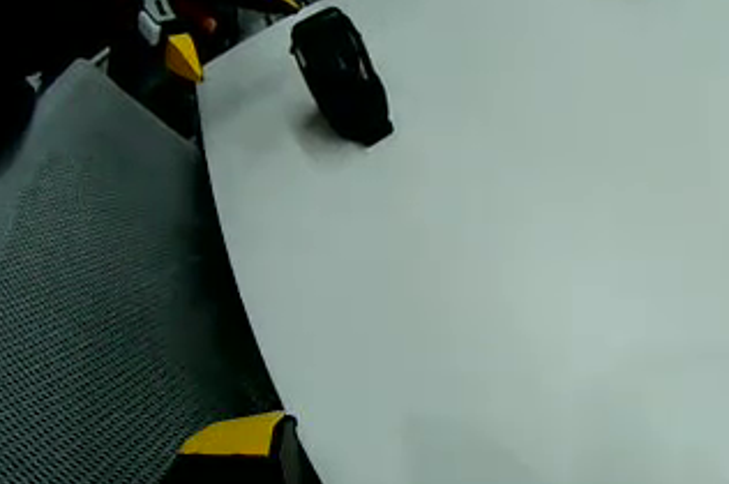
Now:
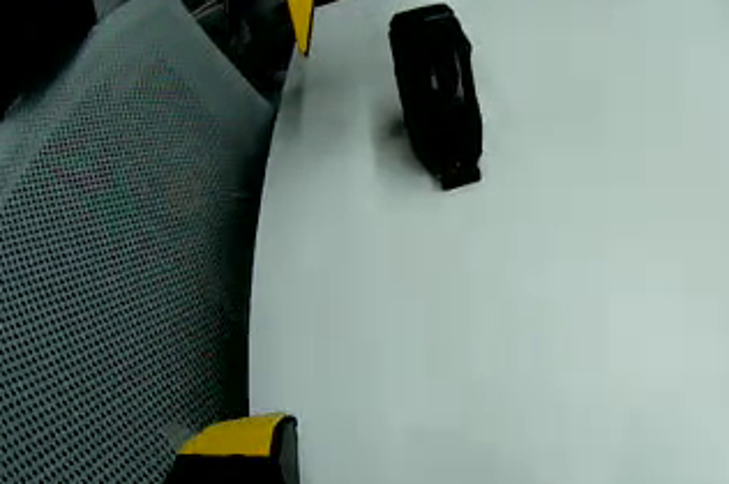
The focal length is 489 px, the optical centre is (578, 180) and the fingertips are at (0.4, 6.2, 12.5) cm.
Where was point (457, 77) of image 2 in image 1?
[358, 55]
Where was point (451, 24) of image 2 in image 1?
[342, 19]
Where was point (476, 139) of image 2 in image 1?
[382, 103]
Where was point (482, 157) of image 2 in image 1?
[390, 117]
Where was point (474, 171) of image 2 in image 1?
[387, 125]
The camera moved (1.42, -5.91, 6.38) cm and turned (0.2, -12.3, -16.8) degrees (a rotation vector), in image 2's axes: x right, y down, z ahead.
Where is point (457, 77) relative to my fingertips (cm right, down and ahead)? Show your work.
Match in image 1: (358, 55)
Lens distortion: too large to triangulate
Depth ≈ 27.2 cm
Right of the camera ≈ -6.9 cm
Down from the camera ≈ -6.0 cm
Offset = (right, down, depth) − fingertips = (-6.9, -6.0, 27.2) − (0.4, 6.2, 12.5) = (-7.3, -12.2, 14.7) cm
Between the fingers? no
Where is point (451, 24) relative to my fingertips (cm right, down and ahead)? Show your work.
Match in image 1: (342, 19)
Lens distortion: too large to triangulate
Depth ≈ 27.4 cm
Right of the camera ≈ -7.6 cm
Down from the camera ≈ -9.3 cm
Offset = (right, down, depth) − fingertips = (-7.6, -9.3, 27.4) − (0.4, 6.2, 12.5) = (-8.0, -15.5, 14.9) cm
Between the fingers? no
